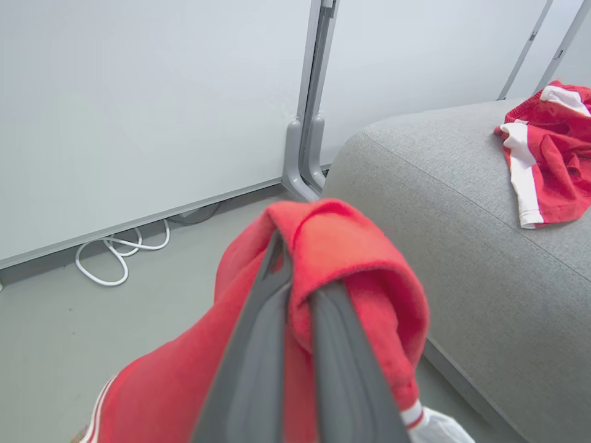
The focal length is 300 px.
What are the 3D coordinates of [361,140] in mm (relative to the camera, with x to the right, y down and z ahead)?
(117, -144, 523)

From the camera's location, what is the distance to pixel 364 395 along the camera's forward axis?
53mm

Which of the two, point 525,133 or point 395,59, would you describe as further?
point 395,59

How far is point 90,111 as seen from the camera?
48.4 centimetres

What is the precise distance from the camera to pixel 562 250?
31.3 cm

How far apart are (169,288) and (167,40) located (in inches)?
18.20

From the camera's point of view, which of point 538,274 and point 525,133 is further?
point 525,133

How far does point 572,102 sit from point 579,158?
0.252ft

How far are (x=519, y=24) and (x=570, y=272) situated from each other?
1.185 m

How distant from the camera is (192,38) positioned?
19.85 inches

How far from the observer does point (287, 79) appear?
2.170ft

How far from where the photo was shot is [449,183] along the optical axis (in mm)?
402

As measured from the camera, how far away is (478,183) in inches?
15.34

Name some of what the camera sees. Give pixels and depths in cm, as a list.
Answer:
- garment (570, 153): 37.9 cm
- seat (497, 271): 34.8 cm

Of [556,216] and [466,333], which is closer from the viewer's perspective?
[556,216]

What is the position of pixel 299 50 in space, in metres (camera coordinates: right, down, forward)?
(0.009, -0.371, 0.635)

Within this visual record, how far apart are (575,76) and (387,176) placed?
1.172 meters

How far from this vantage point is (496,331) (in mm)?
359
